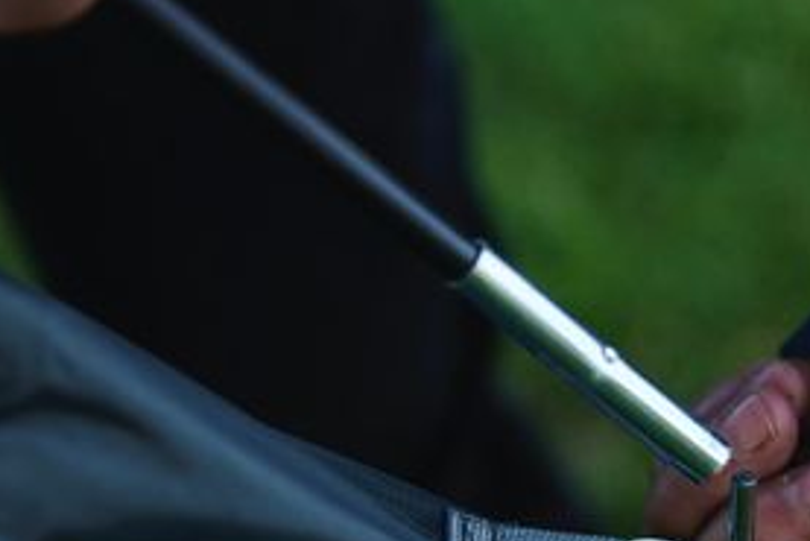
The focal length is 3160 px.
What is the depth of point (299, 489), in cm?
73.2
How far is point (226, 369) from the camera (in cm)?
107.5
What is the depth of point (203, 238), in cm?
105.2
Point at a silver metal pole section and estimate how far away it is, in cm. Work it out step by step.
Location: (592, 367)
Endpoints: (472, 267), (720, 469)
Size in the image = √((720 − 472)² + (469 − 267)²) = 320 px
Actual size ≈ 7.7 cm
Depth = focal length × actual size / size in the image = 3160 × 7.7 / 320 = 76.0 cm
